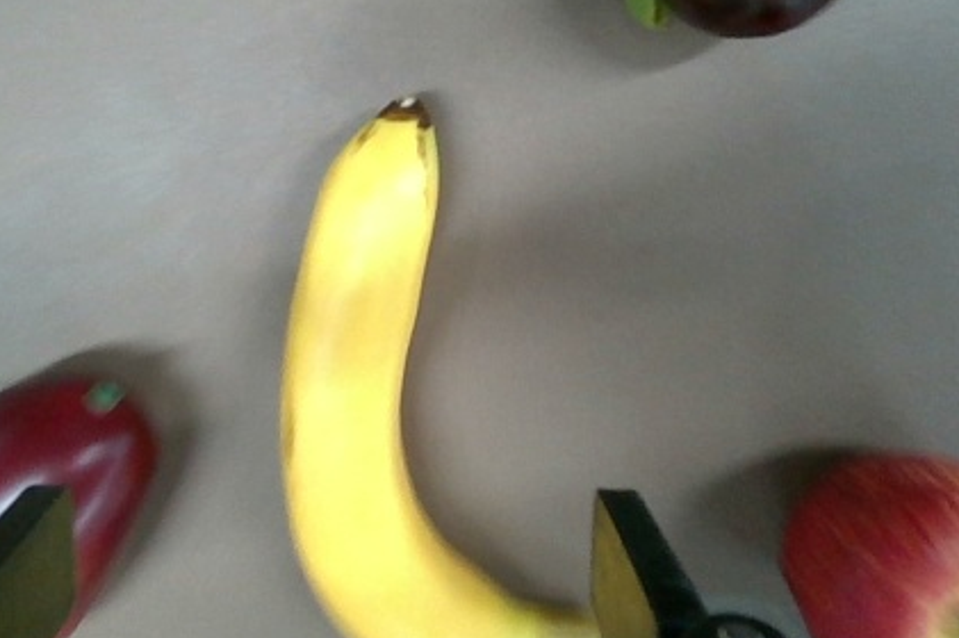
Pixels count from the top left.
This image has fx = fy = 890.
the banana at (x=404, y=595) depth estimate (inches):
10
the apple at (x=910, y=554) range from camera (inches):
9
sideways move to the apple at (x=910, y=554) (inches; positive means right):
6
Image vertical correction to aim the fingers at the banana:
down
the banana horizontal side vs hand:
right
